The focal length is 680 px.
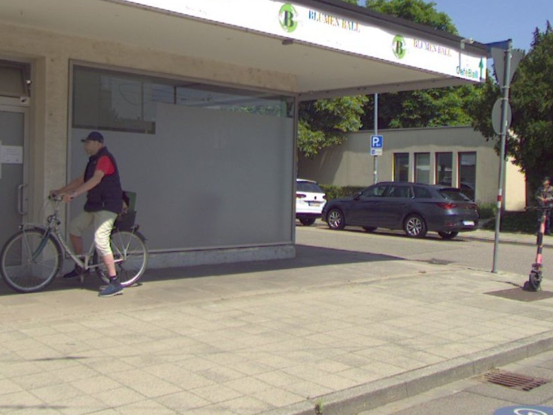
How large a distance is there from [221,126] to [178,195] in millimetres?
1278

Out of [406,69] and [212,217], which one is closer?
[212,217]

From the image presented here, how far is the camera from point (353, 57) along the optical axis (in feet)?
33.7

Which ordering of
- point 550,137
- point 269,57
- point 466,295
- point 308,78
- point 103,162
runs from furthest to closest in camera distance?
point 550,137 → point 308,78 → point 269,57 → point 466,295 → point 103,162

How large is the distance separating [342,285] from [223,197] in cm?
247

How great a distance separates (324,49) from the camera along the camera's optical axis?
971 centimetres

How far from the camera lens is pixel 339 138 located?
1203 inches

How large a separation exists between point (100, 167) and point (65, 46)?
6.29 ft

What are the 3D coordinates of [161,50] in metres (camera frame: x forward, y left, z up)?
(9.59, 1.65, 2.15)

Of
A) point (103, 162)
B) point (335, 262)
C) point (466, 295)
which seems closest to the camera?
point (103, 162)

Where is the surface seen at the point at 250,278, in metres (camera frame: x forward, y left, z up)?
(9.24, 0.36, -0.92)

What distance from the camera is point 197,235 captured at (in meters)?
10.2

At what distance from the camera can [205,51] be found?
9761mm

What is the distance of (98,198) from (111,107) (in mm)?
1761

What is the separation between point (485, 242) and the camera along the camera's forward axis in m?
17.2

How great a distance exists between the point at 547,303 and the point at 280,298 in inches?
135

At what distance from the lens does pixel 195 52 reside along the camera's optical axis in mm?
9917

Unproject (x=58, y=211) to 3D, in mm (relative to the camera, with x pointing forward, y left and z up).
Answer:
(7851, 2570, -45)

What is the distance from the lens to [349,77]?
12.2 meters

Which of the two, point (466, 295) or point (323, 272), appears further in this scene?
point (323, 272)

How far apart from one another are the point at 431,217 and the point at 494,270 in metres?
6.10

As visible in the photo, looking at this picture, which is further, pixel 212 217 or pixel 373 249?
pixel 373 249

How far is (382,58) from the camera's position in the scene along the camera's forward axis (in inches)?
408
